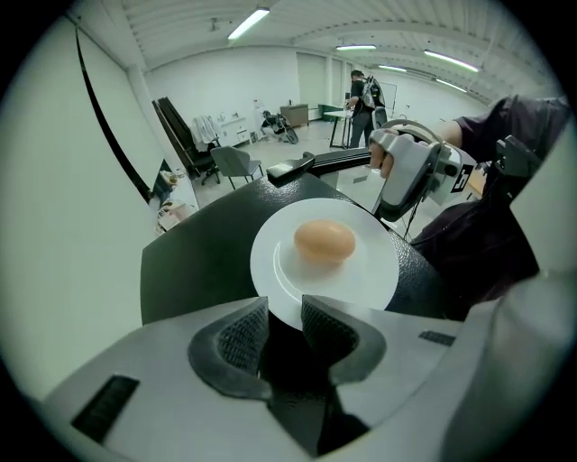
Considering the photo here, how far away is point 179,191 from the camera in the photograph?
67.60 inches

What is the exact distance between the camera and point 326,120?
480.2cm

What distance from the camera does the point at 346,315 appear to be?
65 millimetres

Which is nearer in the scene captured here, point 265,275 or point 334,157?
point 265,275

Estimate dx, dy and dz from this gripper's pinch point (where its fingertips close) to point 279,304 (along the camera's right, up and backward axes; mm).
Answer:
(-15, -12, -2)

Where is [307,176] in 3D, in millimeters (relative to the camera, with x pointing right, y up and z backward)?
(37, 98, -234)

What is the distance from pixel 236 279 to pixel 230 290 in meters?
0.013

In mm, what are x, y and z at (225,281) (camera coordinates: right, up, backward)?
(-68, -56, -138)

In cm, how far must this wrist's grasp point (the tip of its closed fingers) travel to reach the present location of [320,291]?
2.7

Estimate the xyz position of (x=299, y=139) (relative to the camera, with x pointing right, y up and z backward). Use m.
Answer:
(0.350, 2.619, -3.454)

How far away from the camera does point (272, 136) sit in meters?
3.422

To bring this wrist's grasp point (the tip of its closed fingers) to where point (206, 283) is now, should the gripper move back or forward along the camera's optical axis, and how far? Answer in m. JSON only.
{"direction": "forward", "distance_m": 0.027}

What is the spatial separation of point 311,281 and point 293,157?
3.074 metres

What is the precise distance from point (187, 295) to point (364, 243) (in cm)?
21.7

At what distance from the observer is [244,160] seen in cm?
137.8

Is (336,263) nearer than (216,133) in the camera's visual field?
Yes

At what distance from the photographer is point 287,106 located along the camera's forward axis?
3.586m

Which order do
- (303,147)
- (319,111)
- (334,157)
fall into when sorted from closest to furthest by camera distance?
(334,157) → (303,147) → (319,111)

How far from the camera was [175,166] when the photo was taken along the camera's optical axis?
225.8cm

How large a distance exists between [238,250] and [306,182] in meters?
0.154

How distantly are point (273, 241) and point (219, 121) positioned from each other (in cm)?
440.6

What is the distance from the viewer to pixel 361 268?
0.130m

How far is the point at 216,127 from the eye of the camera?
2070mm

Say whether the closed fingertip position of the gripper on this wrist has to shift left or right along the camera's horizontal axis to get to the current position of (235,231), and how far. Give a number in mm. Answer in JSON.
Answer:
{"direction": "left", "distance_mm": 78}

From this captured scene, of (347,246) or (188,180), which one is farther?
(188,180)

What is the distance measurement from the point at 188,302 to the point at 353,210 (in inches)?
9.11

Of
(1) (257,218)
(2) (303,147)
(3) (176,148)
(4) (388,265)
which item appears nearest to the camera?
(4) (388,265)
